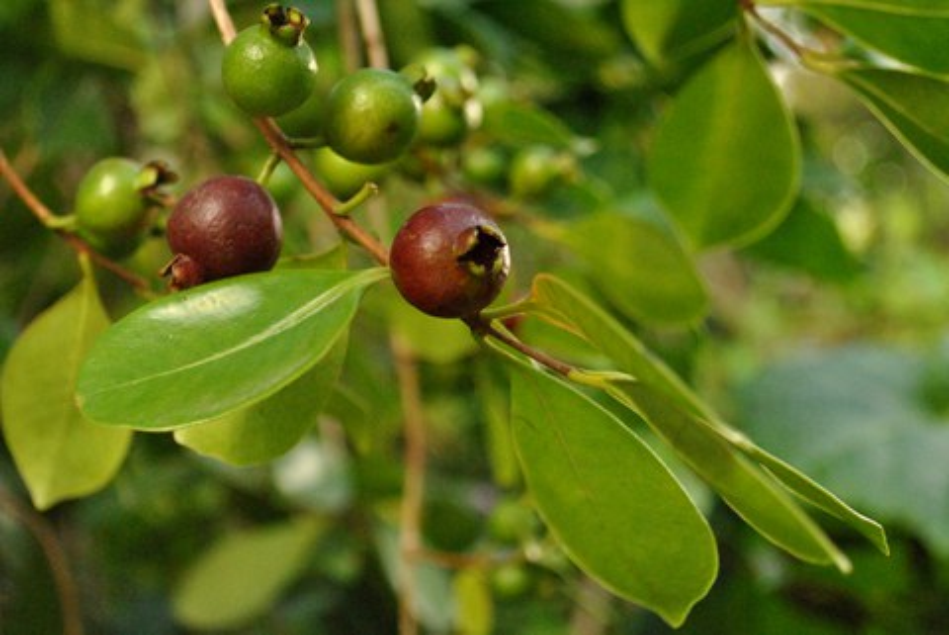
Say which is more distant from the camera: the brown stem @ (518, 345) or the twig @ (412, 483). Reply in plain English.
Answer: Depth comparison of the brown stem @ (518, 345) and the twig @ (412, 483): the farther is the twig.
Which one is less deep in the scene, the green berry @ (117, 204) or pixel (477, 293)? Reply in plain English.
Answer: From the camera's viewpoint, the closer of the green berry @ (117, 204) and pixel (477, 293) is pixel (477, 293).
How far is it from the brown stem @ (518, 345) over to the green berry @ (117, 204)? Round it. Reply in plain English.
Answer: distance from the brown stem @ (518, 345) to the green berry @ (117, 204) is roughly 4 in
